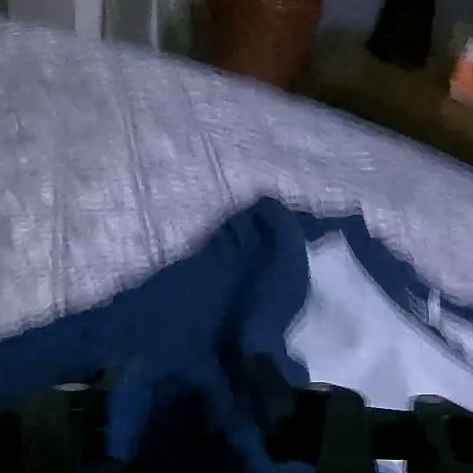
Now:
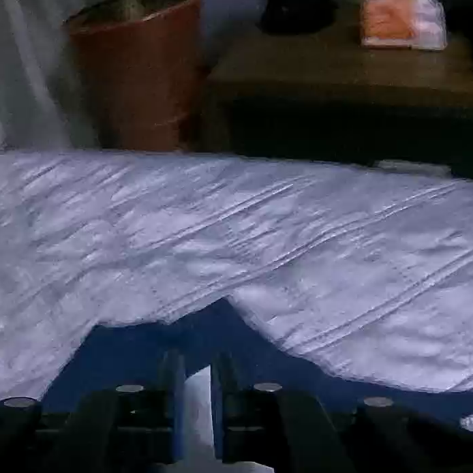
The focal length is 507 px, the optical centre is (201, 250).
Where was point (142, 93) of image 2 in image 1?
[252, 62]
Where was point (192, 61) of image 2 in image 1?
[301, 52]
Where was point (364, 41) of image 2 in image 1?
[450, 87]
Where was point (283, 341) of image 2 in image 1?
[391, 235]
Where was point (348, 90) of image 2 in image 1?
[426, 121]
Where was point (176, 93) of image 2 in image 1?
[280, 73]
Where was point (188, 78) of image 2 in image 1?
[293, 64]
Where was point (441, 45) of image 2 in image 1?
out of view
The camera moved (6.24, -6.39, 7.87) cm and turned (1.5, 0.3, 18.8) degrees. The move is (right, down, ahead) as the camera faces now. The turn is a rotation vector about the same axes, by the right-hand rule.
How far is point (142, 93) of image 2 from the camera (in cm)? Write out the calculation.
Match in image 1: (252, 62)
Lens distortion: too large to triangulate
Estimated depth ≈ 66.4 cm
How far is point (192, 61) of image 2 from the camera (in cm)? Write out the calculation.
Match in image 1: (301, 52)
Lens distortion: too large to triangulate
Estimated depth ≈ 69.9 cm
